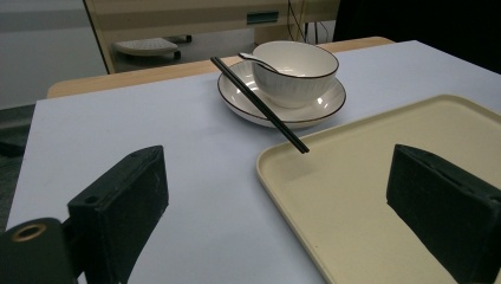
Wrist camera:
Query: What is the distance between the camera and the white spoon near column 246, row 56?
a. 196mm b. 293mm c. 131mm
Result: b
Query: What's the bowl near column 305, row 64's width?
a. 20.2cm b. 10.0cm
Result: b
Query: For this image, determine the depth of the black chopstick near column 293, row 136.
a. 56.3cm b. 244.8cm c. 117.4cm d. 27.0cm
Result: d
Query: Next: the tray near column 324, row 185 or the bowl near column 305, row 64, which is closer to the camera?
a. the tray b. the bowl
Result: a
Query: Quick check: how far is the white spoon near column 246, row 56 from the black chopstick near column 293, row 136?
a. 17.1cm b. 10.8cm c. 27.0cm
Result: b
